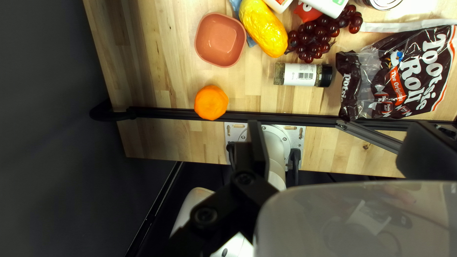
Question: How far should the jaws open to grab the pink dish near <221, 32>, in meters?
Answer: 0.095 meters.

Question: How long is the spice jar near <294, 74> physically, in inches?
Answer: 4.2 inches.

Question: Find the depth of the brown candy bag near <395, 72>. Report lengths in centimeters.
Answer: 44.5 centimeters.

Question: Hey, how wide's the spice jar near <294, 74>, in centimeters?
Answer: 4.2 centimeters.

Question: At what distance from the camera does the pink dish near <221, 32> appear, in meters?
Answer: 0.489 meters.

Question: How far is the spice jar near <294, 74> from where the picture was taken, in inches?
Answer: 18.6 inches.

